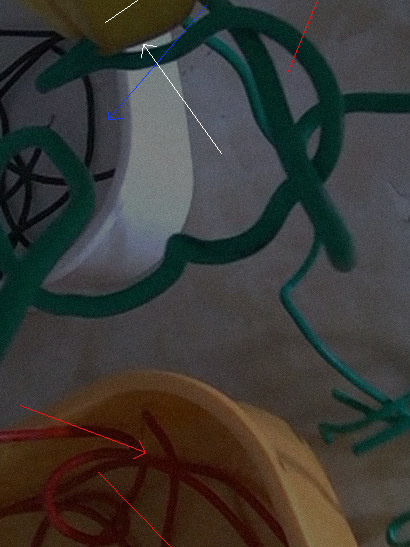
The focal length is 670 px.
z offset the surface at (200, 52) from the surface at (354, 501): 5.7 cm.
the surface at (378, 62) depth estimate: 25.0 cm.
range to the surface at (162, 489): 27.0 cm.
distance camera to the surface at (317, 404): 24.7 cm.
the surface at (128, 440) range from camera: 24.3 cm.
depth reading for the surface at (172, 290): 28.4 cm.
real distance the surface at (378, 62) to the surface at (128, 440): 16.8 cm.
